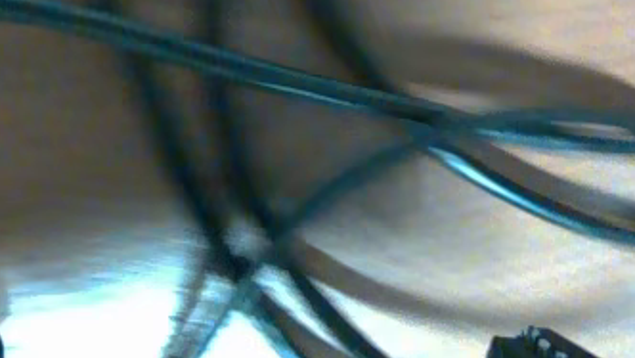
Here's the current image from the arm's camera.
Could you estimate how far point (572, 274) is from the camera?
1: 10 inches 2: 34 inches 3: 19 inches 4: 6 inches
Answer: 4
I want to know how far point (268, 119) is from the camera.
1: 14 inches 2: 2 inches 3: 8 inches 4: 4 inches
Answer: 4
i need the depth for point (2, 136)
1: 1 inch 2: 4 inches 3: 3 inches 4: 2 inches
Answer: 2
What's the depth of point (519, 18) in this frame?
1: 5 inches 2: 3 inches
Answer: 1
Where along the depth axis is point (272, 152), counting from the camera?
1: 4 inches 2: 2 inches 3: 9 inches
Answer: 1
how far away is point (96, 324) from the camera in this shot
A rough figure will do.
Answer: 4 inches
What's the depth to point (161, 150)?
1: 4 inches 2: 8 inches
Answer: 1
